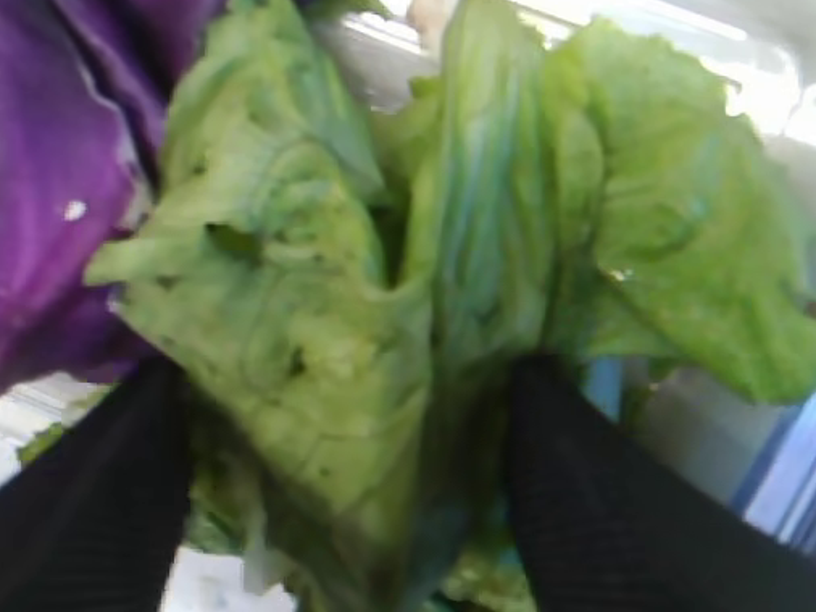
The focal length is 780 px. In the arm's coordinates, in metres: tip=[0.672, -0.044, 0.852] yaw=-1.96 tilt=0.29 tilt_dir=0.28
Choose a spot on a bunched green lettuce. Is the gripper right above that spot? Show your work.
Bunched green lettuce: at (362, 309)
Spot straight below the gripper: (348, 421)
Gap right in the image ≈ 0.004 m
Gap up in the image ≈ 0.023 m
Image right, in the arm's axes = (cos(yaw), sin(yaw)) = (cos(-1.96), sin(-1.96)) = (-0.379, -0.925)
Image up, in the arm's axes = (-sin(yaw), cos(yaw)) = (0.925, -0.379)
Move = gap right × image right + gap up × image up = 0.004 × (-0.379, -0.925) + 0.023 × (0.925, -0.379) = (0.020, -0.012) m
Goal = tip + move = (0.672, -0.044) + (0.020, -0.012) = (0.692, -0.056) m
Distance to move = √(0.020² + (-0.012)²) = 0.023 m
Lined up (within 0.02 m)? 0.023 ≥ 0.02, so no
